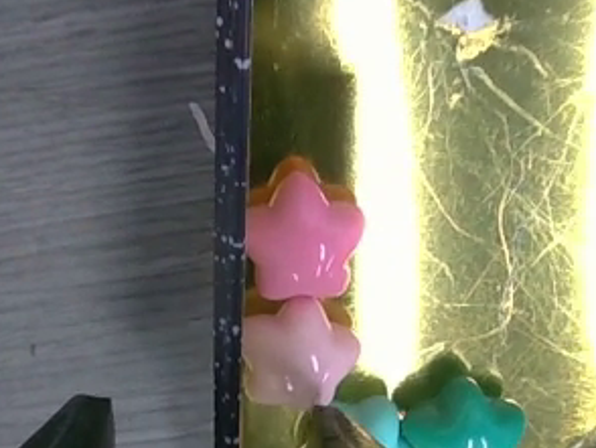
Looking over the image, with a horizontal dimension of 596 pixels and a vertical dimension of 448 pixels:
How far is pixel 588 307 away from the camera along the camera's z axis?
0.165m

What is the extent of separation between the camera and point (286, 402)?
5.96 inches

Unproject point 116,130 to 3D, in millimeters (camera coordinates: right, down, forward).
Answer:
(-35, -18, 153)

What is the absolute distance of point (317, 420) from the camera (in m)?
0.128

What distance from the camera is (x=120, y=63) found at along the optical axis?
0.149 meters

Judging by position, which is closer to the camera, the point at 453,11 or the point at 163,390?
the point at 453,11

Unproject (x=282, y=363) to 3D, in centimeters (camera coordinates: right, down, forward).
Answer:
(-0.3, 2.6, 14.7)

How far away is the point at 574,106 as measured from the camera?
154 mm

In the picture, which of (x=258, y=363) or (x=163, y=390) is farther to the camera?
(x=163, y=390)

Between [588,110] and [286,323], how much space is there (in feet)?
0.223

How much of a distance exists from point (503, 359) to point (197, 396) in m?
0.065

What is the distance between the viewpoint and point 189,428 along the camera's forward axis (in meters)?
0.173

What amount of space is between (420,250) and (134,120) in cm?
6.1

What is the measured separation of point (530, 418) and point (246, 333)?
66 mm

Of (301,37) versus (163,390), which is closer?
(301,37)

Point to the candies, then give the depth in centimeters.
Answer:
(303, 240), 14.4 centimeters

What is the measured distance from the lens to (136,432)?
0.567 feet

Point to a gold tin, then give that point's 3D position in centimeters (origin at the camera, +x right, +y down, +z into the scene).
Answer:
(530, 71), at (4.1, -2.7, 15.2)

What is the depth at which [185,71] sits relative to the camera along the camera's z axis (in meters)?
0.151
